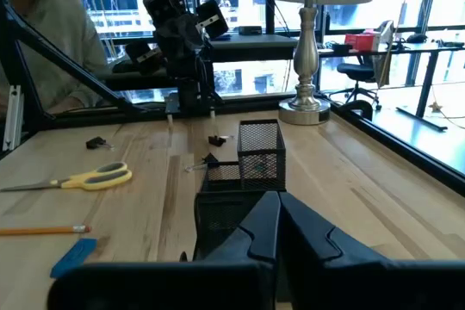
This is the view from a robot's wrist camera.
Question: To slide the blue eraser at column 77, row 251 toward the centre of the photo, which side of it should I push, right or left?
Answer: left

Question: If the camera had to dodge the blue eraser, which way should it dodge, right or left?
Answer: right

